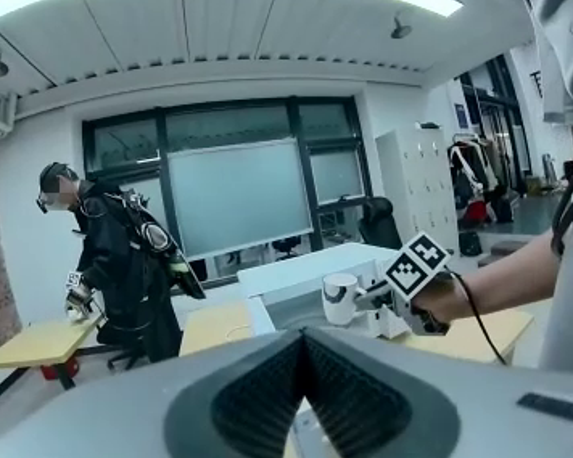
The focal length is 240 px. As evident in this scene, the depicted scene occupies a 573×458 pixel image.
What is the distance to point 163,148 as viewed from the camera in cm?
271.3

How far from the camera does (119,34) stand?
1.560 meters

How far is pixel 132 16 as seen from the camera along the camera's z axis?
1.412 m

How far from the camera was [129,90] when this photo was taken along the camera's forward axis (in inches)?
84.75

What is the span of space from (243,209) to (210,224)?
1.508ft

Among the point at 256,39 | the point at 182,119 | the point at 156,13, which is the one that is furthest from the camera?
the point at 182,119

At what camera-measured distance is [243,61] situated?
8.172 feet

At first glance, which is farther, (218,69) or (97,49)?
(218,69)

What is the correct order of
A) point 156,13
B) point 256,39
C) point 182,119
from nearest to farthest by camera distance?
point 156,13 → point 256,39 → point 182,119

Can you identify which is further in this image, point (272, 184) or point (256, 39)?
point (272, 184)

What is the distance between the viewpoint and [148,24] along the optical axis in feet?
5.137

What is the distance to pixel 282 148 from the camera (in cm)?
318.8

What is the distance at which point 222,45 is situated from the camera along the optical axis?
2.116 m

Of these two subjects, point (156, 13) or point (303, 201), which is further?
point (303, 201)

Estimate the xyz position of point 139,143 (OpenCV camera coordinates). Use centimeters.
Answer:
(-181.7, -101.3, 263.7)

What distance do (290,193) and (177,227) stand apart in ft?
4.938

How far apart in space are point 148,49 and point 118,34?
36.3cm

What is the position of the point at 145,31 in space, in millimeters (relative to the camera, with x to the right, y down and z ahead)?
(-1313, -1755, 1632)

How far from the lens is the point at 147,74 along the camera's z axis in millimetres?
2185

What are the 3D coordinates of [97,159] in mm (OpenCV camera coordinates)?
(-2306, -793, 2484)

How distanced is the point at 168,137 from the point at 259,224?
5.266 ft

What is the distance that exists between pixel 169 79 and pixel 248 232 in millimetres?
2047

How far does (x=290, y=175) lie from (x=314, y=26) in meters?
1.851
